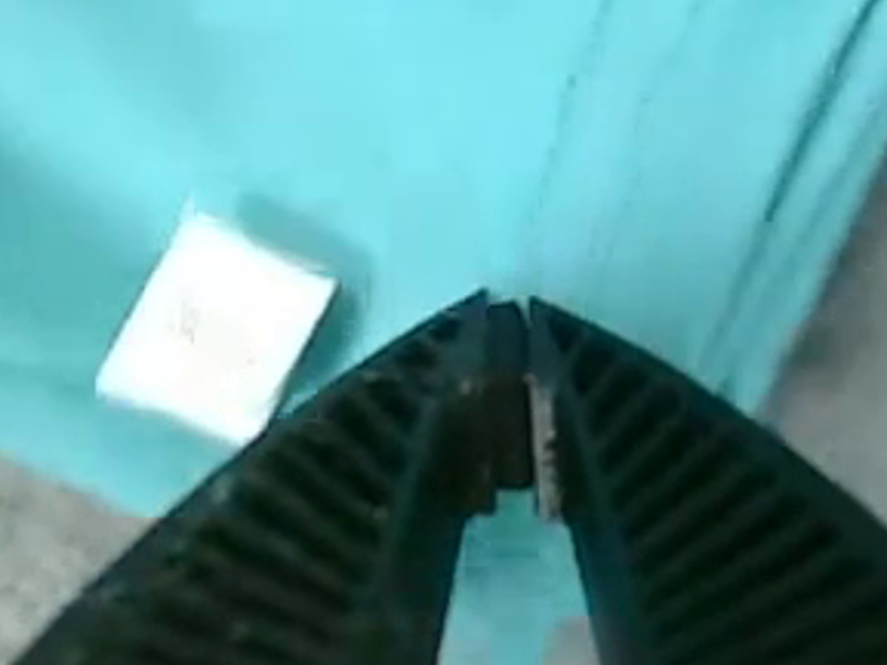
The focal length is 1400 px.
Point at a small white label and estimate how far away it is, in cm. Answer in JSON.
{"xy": [217, 327], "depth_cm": 14.7}
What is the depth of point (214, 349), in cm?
14.8
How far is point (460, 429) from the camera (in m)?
0.114
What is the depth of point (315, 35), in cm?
14.1
